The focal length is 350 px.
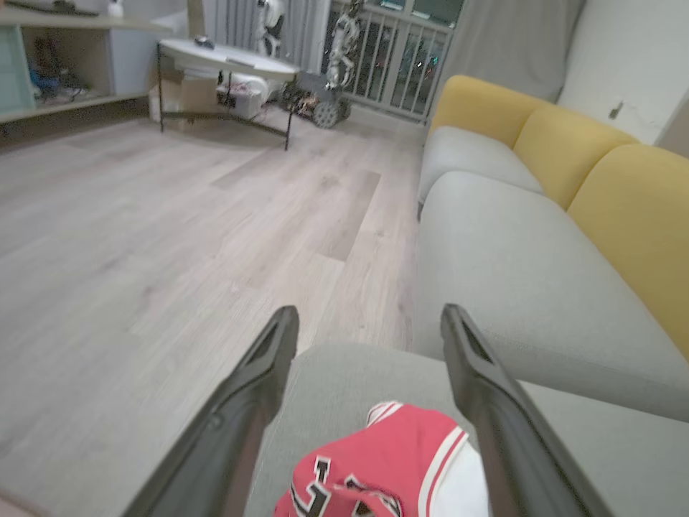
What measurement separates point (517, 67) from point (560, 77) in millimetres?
343

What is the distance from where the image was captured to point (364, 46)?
342.0 centimetres

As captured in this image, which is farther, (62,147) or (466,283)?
(62,147)

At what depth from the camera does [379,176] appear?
2.340m

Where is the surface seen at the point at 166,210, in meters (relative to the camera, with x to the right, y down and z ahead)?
(-0.695, -0.189, 1.461)

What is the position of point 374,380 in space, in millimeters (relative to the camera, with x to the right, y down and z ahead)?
(43, 174, 509)

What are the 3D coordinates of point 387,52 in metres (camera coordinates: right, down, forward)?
(0.419, -1.995, 3.458)

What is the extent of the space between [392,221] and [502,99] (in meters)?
1.376

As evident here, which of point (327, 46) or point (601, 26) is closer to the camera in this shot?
point (601, 26)

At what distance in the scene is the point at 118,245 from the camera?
1.216m

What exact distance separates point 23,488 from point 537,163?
225.9cm

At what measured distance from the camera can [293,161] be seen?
7.270ft

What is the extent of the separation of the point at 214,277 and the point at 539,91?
9.744ft

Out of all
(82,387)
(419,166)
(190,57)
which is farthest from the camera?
(419,166)

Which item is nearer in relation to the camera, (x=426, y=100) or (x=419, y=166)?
(x=419, y=166)

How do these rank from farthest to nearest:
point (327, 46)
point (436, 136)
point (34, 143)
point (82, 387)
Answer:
1. point (327, 46)
2. point (436, 136)
3. point (34, 143)
4. point (82, 387)

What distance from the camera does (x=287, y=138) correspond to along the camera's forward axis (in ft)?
7.756

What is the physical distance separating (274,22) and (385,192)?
1.961m

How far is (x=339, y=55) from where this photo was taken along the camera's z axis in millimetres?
2974

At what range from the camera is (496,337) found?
673 millimetres

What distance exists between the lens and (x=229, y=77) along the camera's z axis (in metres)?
2.536

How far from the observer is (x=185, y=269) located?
1.181m

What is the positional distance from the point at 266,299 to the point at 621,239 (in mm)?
1149
